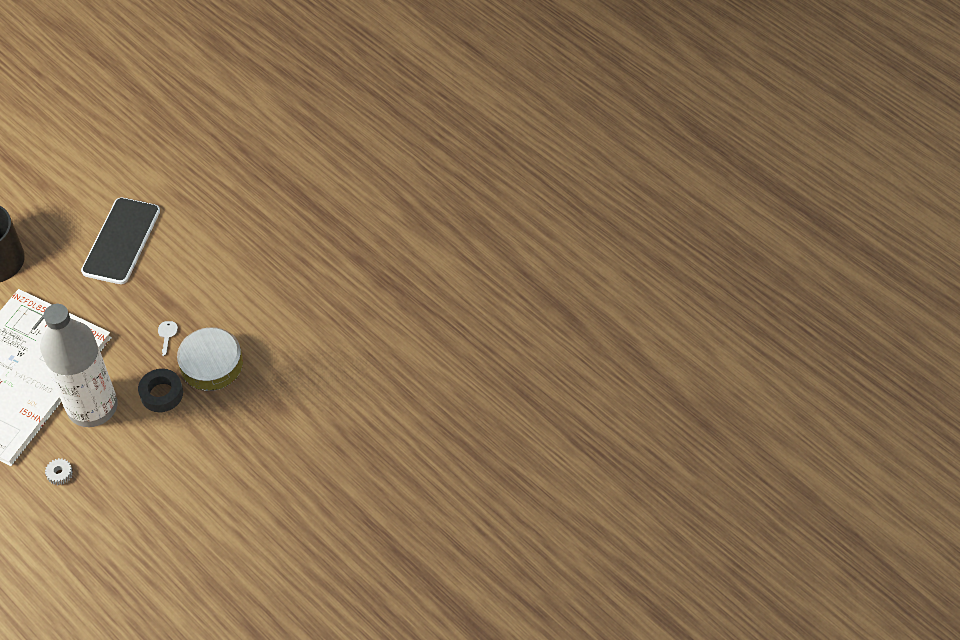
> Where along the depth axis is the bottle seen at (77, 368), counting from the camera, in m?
2.02 m.
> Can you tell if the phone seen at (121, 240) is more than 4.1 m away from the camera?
No.
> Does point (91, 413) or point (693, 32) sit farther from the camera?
Point (693, 32).
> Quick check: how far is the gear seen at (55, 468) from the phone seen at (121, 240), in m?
0.37 m.
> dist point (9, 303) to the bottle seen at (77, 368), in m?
0.27 m.
